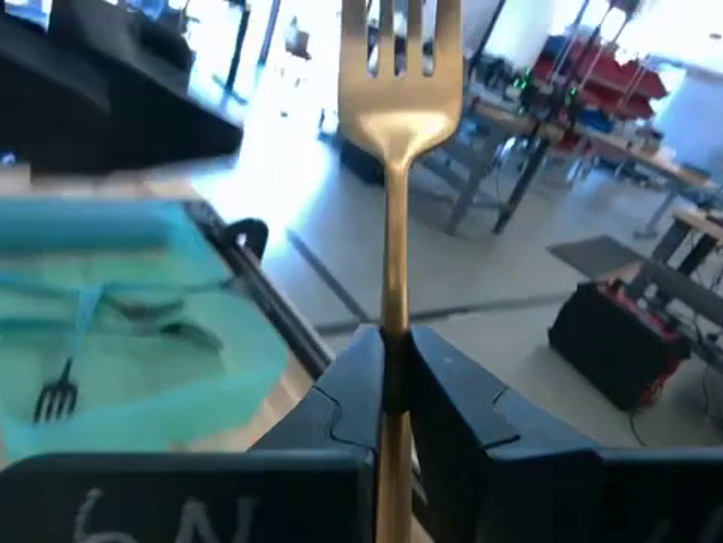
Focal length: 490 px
1. Which one's further back, the point at <178, 349> or the point at <264, 196>?
The point at <264, 196>
2. Which one's further back, the point at <62, 408> or the point at <655, 156>?
The point at <655, 156>
3. Which one's further back, the point at <68, 368> or the point at <488, 445>?
The point at <68, 368>
4. how far is it the point at <62, 408> to the point at <178, 349>
Answer in cm. Roughly is fine.
11 centimeters
5. Along the viewing direction, how far away is the point at <517, 356>? Answer in cm. Roughly is fine.
231 centimeters
6. Measure how far the point at <517, 356> and the point at <488, 445> are from each other. Answer in cm. Roughly is fine.
239 centimeters
7. How far is the point at <68, 368> away from the point at <655, 156>? Answer in cm. Roughly is fine.
588 centimeters
